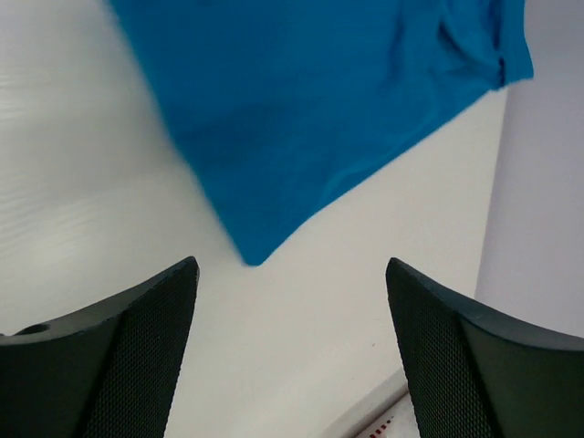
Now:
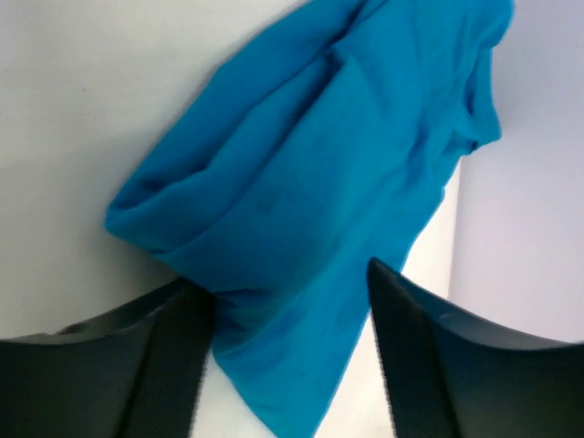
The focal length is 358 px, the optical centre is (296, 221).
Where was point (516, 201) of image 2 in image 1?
[572, 134]
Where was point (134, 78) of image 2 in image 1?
out of view
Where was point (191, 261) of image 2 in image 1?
moved
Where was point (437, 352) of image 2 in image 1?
on the gripper
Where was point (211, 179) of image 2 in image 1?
out of view
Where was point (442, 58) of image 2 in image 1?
out of view
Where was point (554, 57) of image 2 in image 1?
out of view
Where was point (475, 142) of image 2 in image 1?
[525, 65]
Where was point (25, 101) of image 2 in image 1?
out of view
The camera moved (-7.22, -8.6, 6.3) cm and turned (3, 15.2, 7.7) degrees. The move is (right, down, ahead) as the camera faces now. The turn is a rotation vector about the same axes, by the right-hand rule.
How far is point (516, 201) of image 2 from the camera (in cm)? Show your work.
Same point in image 1: (572, 134)
Lens distortion: small
Without the rotation = (572, 134) rotated by (-3, -15.2, -7.7) degrees = (432, 139)
Disparity in x = 432 - 516 = -84 px
Pixels from centre = 432 - 296 = 136 px
Depth = (focal length * move right - pixels from centre * move ahead) / disparity = (358 * (-7.22) - 136 * 6.3) / (-84) = (-2584.76 - 856.8) / (-84) = -3441.56 / (-84) = 41.0 cm
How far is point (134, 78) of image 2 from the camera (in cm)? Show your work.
Same point in image 1: out of view, so can't triangulate
Depth ≈ 11.0 cm
